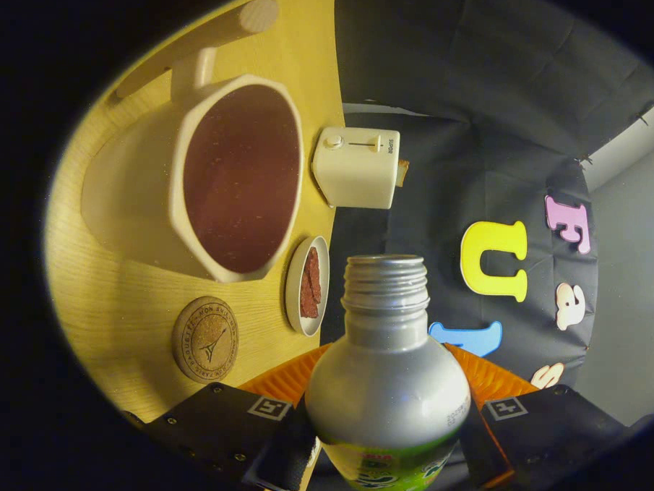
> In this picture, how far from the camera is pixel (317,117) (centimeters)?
46.6 cm.
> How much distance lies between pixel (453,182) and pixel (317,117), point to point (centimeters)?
56.0 cm.
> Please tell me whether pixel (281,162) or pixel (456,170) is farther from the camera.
Pixel (456,170).
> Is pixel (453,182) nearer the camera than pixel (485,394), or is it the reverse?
Pixel (485,394).
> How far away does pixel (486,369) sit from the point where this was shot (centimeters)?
7.9 cm.
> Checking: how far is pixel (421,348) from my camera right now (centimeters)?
7.9 cm.
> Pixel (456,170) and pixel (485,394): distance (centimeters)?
89.9 cm.
